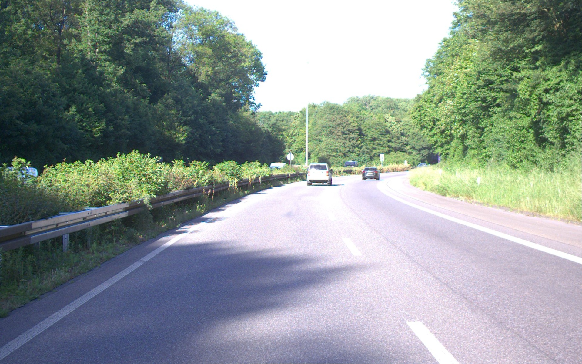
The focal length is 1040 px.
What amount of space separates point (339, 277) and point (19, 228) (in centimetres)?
440

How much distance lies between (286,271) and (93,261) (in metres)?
2.98

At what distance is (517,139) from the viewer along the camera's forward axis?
186 ft

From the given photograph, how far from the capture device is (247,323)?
33.1 ft

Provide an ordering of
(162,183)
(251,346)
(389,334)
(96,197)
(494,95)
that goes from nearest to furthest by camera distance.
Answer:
(251,346) → (389,334) → (96,197) → (162,183) → (494,95)

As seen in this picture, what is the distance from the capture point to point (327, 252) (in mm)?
18307

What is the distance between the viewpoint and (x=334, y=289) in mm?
12874

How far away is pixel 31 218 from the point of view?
45.8 ft

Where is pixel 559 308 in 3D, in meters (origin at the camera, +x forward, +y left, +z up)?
(11.38, -2.96, -1.41)

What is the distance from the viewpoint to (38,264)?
1352 cm

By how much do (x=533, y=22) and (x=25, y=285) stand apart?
41.3m

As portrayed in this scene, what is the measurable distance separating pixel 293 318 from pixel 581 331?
9.20 feet

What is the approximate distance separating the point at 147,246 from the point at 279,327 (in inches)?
383

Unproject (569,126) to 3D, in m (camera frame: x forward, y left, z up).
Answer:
(44.92, -12.14, 2.20)

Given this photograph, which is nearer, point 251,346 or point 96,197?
point 251,346

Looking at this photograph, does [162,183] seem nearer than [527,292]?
No

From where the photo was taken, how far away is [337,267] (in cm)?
1578

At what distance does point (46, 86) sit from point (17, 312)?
67973mm

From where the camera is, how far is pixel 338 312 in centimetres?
1088

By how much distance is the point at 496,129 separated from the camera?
68362 millimetres

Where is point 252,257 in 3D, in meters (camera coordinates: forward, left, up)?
(17.25, 0.62, -1.31)

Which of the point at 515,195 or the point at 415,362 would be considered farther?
the point at 515,195

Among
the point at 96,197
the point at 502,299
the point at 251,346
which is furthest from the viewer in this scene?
the point at 96,197
